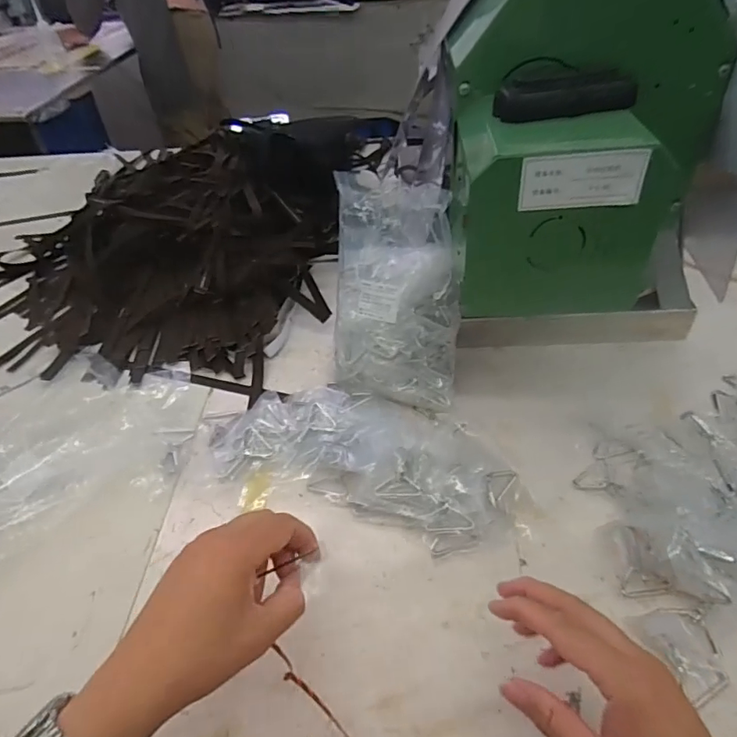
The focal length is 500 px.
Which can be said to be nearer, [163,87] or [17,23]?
[163,87]

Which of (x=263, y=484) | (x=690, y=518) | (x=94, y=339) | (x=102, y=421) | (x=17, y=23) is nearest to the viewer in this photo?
(x=690, y=518)

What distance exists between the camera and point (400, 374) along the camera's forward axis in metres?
0.565

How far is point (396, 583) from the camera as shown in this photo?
44.7cm

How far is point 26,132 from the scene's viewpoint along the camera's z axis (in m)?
2.090

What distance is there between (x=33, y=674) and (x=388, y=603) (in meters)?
0.302

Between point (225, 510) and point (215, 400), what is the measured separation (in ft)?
0.548

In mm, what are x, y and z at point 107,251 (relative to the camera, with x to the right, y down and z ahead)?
(-428, -191, 816)

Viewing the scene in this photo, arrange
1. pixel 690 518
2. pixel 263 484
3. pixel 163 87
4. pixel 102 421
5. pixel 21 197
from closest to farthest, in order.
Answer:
1. pixel 690 518
2. pixel 263 484
3. pixel 102 421
4. pixel 21 197
5. pixel 163 87

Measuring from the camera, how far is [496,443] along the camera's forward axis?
54.4cm

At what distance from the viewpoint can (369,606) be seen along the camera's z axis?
1.424 ft

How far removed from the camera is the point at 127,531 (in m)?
0.504

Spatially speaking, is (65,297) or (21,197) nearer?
(65,297)

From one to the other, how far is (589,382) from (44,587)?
0.626 metres

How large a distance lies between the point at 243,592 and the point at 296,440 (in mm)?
239

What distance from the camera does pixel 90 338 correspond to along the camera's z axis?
2.356 ft

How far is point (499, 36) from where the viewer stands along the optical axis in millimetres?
436

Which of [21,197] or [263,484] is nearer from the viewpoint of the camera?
[263,484]

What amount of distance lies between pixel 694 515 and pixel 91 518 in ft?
1.888

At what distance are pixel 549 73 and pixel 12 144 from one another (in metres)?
2.401

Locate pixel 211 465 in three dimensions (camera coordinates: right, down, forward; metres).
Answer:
(-0.173, 0.107, 0.549)

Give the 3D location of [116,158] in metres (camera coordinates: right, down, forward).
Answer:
(-0.604, -0.503, 1.194)

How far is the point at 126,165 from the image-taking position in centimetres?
117.5
